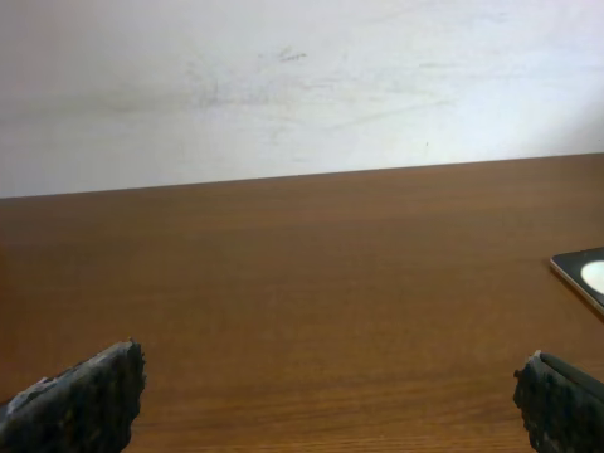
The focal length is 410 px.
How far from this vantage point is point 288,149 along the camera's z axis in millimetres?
605

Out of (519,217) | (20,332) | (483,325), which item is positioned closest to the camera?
(483,325)

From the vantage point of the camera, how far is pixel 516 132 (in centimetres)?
56.8

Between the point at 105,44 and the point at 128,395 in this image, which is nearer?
the point at 128,395

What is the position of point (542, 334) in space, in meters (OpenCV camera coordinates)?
(0.189, 0.084, 0.302)

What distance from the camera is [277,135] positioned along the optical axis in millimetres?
595

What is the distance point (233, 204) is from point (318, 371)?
1.025ft

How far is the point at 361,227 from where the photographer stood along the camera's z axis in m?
0.474

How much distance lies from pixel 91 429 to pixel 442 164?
0.592m

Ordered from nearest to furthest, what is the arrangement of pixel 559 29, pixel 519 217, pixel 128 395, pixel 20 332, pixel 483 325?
pixel 128 395 < pixel 483 325 < pixel 20 332 < pixel 519 217 < pixel 559 29

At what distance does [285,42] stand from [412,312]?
0.383 meters

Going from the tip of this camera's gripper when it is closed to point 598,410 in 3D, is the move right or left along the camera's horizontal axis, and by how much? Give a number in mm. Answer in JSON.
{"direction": "right", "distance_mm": 44}

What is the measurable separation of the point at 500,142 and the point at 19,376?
615 millimetres

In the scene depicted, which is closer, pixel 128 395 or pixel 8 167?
pixel 128 395

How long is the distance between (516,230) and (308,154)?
30.7 cm

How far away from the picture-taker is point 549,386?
0.083m

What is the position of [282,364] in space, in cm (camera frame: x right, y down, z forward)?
(-1.4, 10.5, 31.3)

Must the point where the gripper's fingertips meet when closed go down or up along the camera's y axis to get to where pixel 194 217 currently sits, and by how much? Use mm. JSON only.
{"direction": "up", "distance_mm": 46}

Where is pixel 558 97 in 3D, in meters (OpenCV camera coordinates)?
(0.359, -0.181, 0.539)

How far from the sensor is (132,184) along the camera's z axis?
64.9 cm

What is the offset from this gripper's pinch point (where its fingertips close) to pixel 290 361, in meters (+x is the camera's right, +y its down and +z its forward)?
(-0.016, 0.070, 0.220)

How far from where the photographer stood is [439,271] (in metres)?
0.385

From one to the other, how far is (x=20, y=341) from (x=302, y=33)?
1.480ft

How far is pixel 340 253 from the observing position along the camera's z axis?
43.3 centimetres

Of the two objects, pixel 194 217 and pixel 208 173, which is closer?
pixel 194 217

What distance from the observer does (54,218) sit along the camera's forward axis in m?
0.591

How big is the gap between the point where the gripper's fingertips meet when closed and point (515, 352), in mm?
255
